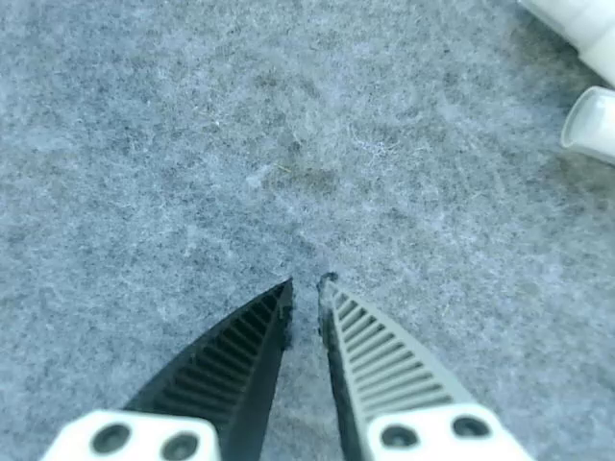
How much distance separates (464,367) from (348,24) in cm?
11.0

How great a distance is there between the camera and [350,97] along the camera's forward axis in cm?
13.5

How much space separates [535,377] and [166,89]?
143 millimetres

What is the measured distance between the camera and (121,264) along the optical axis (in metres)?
0.14

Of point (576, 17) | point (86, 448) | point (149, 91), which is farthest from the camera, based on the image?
point (149, 91)

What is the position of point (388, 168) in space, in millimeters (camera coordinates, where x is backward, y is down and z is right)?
(-133, -19, 25)

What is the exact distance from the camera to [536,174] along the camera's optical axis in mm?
129

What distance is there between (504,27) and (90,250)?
5.79 inches

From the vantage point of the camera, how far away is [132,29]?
5.67 inches

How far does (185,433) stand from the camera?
72mm

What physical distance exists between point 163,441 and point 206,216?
0.08 metres

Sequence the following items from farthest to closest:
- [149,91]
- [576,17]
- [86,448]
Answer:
[149,91] > [576,17] > [86,448]

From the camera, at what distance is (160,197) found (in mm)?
140

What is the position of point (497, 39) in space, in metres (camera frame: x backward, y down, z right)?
(-0.132, -0.057, 0.057)

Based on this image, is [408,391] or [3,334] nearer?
[408,391]

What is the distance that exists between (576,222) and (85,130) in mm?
156

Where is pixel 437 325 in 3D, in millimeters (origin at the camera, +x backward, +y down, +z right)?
(-129, 28, 39)

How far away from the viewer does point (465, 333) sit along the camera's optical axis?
0.13 meters

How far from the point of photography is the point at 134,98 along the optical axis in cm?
14.3

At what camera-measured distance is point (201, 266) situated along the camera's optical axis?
0.14 meters

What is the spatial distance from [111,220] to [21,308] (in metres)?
0.04

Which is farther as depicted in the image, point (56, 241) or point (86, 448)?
point (56, 241)
